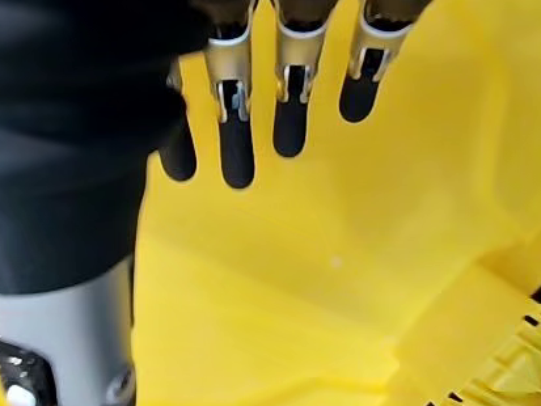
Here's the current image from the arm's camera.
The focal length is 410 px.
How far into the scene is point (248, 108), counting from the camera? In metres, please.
0.161 m
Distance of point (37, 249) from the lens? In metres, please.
0.062 m
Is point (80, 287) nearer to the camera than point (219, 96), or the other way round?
point (80, 287)
